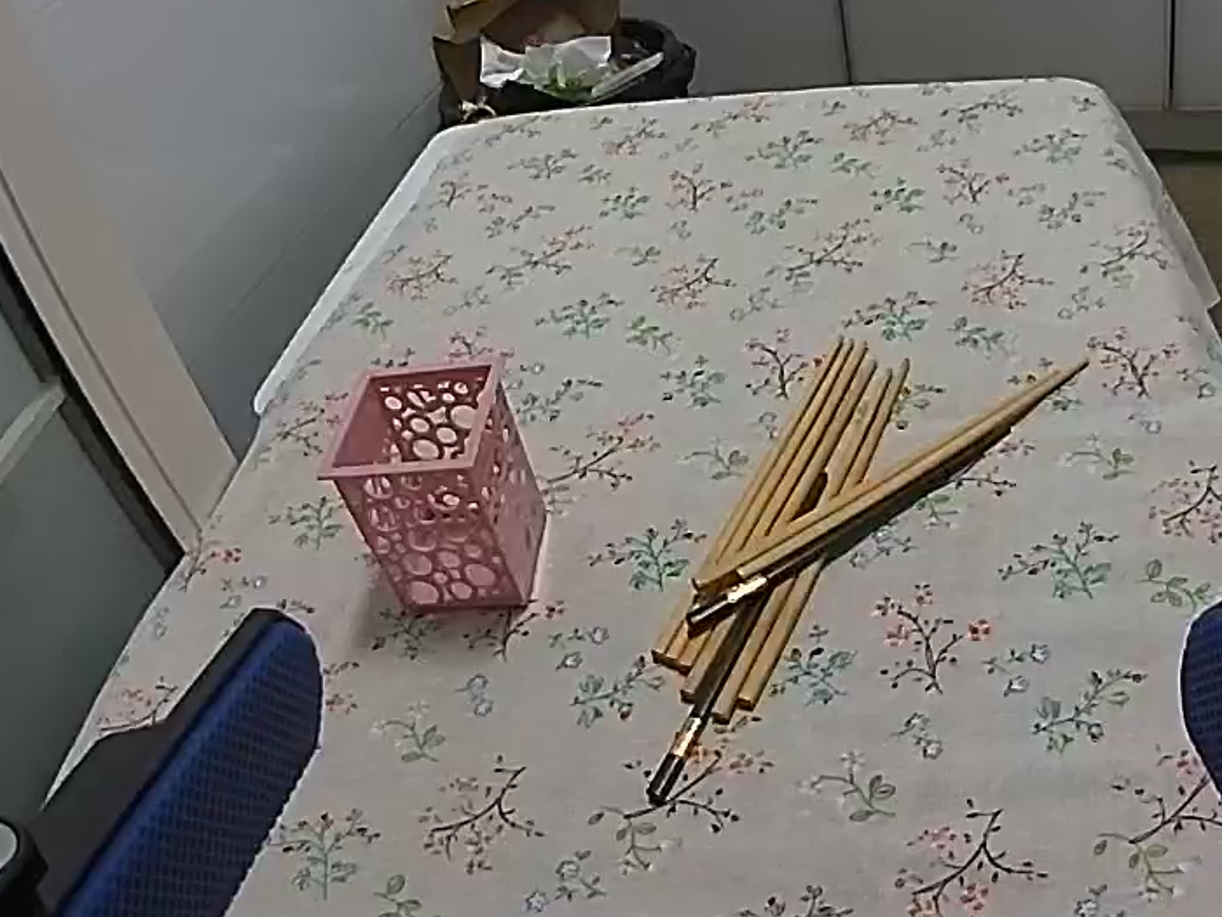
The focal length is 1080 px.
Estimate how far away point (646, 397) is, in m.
0.629
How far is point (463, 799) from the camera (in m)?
0.423
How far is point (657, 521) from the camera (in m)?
0.546
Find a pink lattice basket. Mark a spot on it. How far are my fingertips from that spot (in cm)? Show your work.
Where the fingertips would meet: at (761, 622), depth ≈ 12.9 cm
Pink lattice basket: at (426, 472), depth ≈ 45.5 cm
Forward = object depth − fingertip depth = 45.5 − 12.9 = 32.6 cm
Right of the fingertips ≈ -14.3 cm
Down from the fingertips ≈ 2.8 cm
Distance = √(forward² + right² + down²) = √(32.6² + (-14.3)² + 2.8²) = 35.7 cm
